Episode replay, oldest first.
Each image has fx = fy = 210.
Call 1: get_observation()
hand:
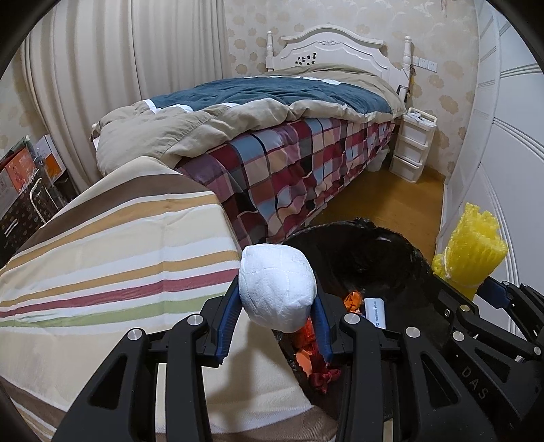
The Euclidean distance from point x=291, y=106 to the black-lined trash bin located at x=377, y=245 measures 16.4 inches.
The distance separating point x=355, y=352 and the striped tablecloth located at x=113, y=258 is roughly 9.0 inches.
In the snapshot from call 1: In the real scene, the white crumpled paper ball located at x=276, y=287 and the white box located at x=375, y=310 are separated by 10.5 inches, point to point.
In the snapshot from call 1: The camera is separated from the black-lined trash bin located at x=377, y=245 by 11.7 inches.
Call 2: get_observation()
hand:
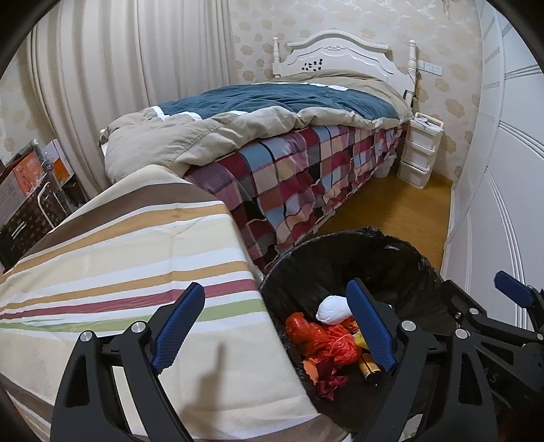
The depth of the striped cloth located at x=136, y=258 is 7.3 inches.
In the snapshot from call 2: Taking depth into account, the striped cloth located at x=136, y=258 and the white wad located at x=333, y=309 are 10.4 inches apart.
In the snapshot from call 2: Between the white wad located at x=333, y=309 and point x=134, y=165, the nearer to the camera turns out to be the white wad located at x=333, y=309.
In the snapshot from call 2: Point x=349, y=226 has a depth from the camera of 44.2 inches.
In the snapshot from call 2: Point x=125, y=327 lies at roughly 5.2 inches from the camera.
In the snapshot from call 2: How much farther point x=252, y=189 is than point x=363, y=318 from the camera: 14.4 inches.
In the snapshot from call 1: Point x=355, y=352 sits 2.3 inches from the camera.
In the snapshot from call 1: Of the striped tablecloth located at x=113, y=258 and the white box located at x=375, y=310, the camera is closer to the striped tablecloth.
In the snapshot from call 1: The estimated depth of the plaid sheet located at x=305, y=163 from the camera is 23.9 inches.
